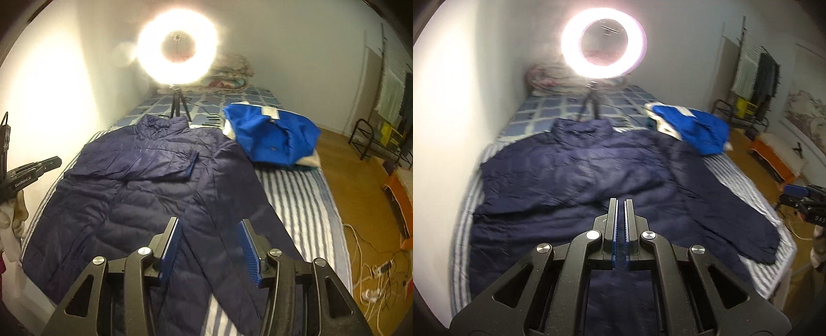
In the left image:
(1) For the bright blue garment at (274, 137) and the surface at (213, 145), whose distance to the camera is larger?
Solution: The surface at (213, 145)
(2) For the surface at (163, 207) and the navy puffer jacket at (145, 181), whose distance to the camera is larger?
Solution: The navy puffer jacket at (145, 181)
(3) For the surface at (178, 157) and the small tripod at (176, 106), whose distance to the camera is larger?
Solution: The small tripod at (176, 106)
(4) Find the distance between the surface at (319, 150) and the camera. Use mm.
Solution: About 1162 mm
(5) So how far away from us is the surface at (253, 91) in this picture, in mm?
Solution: About 1163 mm
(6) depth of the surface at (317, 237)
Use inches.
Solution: About 11.2 in
